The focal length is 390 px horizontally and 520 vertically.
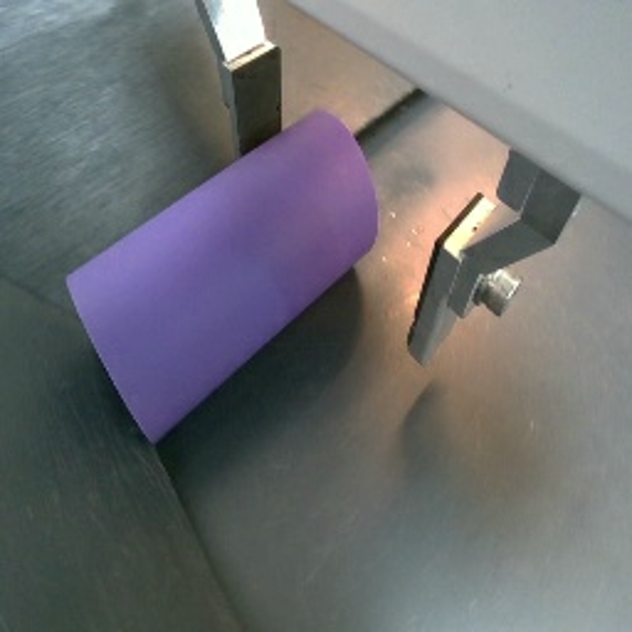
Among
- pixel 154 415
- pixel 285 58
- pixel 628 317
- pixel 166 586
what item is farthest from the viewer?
pixel 285 58

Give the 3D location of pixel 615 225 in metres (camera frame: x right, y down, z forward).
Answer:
(0.138, -0.031, 0.172)

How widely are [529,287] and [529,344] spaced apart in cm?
2.3

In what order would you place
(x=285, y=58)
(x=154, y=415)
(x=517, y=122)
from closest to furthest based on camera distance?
(x=517, y=122) → (x=154, y=415) → (x=285, y=58)

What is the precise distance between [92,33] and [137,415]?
12.8cm

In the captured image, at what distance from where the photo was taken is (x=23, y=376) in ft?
0.381

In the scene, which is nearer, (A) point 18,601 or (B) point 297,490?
(A) point 18,601

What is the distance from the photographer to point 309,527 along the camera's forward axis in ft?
0.391

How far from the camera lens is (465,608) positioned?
4.11 inches

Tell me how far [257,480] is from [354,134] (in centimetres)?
14.6

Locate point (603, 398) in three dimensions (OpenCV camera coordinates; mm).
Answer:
(101, 21, 131)

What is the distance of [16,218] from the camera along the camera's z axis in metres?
0.147

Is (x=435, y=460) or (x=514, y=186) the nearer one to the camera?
(x=514, y=186)

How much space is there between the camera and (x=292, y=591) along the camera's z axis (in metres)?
0.110

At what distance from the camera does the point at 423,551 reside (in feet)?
0.369

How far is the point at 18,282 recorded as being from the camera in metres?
0.146

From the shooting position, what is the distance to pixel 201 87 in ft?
0.581

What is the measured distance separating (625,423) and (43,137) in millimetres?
227

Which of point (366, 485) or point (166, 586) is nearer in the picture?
point (166, 586)

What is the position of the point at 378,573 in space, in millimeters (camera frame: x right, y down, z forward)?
(20, 55, 111)

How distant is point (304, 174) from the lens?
0.133 meters

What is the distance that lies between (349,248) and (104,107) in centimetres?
11.3
